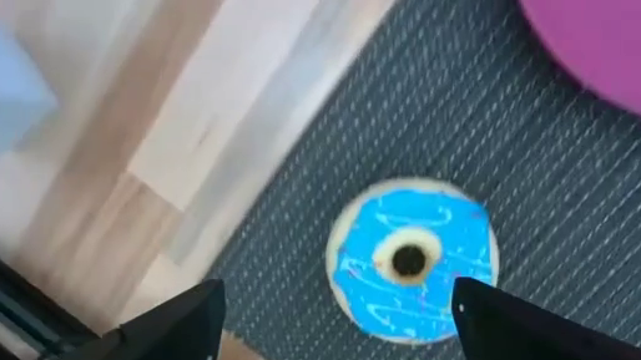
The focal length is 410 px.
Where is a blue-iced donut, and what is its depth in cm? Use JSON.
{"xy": [413, 260], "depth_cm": 19.2}
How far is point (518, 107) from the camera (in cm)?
19.4
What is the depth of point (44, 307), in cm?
25.9
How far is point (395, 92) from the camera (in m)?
0.203
